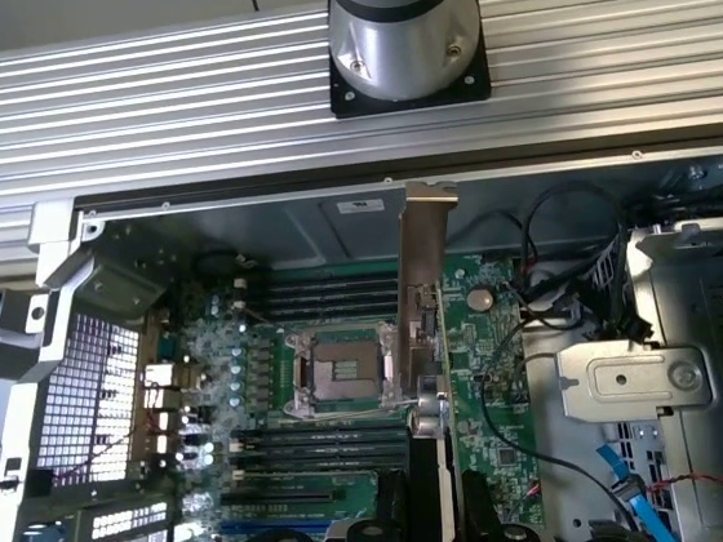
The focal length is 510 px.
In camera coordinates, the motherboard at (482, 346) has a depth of 16 inches.
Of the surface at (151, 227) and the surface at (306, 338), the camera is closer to the surface at (151, 227).
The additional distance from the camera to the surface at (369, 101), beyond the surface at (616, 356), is 8 inches.
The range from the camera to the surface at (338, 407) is 16 inches.
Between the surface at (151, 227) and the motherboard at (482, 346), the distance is 10 inches.
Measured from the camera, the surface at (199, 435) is 17 inches away.
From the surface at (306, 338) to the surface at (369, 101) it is 10 inches.
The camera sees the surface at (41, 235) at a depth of 13 inches.
